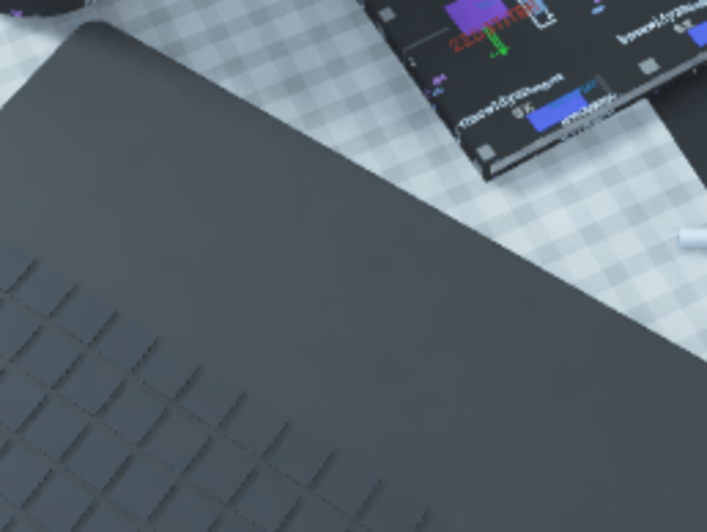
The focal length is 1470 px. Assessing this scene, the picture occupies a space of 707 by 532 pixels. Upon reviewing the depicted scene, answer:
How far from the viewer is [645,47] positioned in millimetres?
570

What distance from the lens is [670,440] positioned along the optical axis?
1.638 feet

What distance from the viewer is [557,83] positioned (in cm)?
56.5

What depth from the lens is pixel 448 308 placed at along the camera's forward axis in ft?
1.729

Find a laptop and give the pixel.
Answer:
[198,494]

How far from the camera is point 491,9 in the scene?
58.3 centimetres

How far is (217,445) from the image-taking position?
20.08 inches

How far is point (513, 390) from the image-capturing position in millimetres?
511
